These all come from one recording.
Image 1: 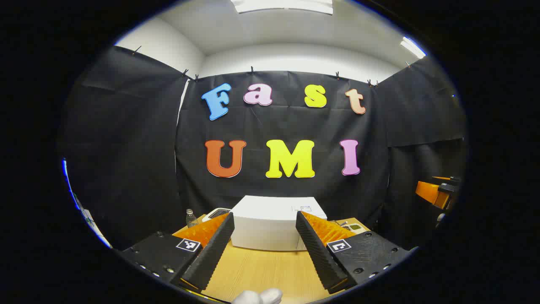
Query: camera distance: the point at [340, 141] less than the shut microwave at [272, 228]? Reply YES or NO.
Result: NO
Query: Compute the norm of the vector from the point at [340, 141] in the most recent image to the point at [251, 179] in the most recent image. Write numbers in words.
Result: Seventy-one centimetres
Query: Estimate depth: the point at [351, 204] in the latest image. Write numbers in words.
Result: Eighty-one centimetres
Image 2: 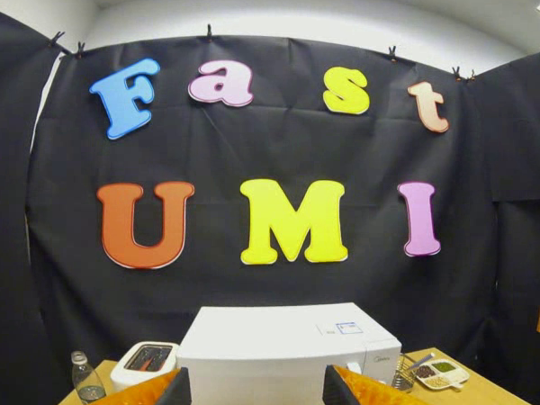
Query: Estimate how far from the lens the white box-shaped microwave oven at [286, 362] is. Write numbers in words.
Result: Thirty-eight centimetres
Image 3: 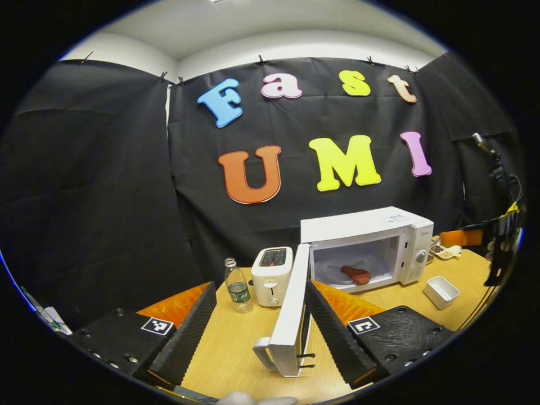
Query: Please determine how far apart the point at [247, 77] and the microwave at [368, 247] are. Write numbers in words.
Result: One hundred thirteen centimetres
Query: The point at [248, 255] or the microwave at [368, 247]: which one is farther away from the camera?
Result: The point at [248, 255]
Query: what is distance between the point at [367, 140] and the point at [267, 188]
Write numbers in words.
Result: Sixty centimetres
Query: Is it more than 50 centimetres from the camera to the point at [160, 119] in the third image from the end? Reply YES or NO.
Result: YES
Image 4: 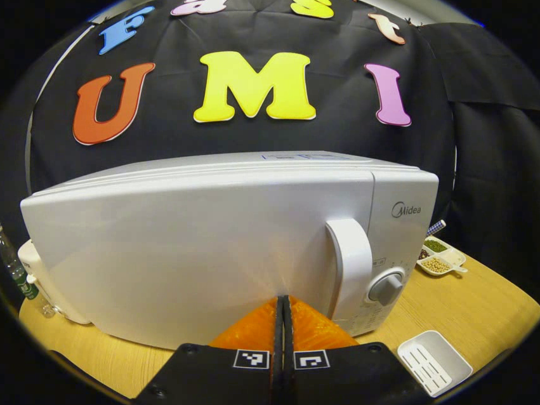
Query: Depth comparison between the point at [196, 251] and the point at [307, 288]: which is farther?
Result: The point at [307, 288]
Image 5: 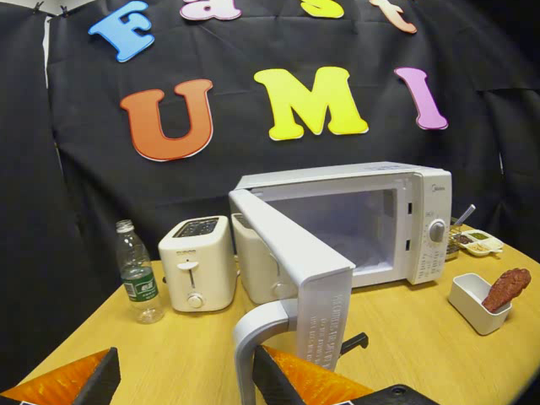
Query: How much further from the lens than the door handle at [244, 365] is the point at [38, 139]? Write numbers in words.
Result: Forty-five centimetres
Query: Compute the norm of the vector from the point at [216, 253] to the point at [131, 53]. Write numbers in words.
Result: Eighty-four centimetres
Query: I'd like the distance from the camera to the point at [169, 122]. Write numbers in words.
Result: Seventy-seven centimetres
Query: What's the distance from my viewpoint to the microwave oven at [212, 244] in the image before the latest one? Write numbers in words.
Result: Eleven centimetres
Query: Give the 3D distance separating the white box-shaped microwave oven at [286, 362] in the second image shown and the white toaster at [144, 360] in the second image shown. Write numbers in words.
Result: Thirty centimetres
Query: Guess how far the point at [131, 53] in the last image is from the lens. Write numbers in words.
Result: Seventy-two centimetres
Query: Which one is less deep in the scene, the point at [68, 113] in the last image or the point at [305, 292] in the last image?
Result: The point at [305, 292] in the last image
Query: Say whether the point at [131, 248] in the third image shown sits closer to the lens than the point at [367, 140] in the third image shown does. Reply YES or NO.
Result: YES
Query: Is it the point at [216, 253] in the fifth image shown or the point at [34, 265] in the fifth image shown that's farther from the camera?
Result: The point at [34, 265] in the fifth image shown
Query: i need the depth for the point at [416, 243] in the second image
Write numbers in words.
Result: Ninety centimetres
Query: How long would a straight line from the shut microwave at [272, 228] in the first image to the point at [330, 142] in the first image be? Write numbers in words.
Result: Seventy-four centimetres
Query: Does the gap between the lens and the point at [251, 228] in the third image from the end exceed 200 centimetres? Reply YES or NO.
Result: NO
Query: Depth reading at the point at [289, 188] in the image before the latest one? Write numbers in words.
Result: Eleven centimetres
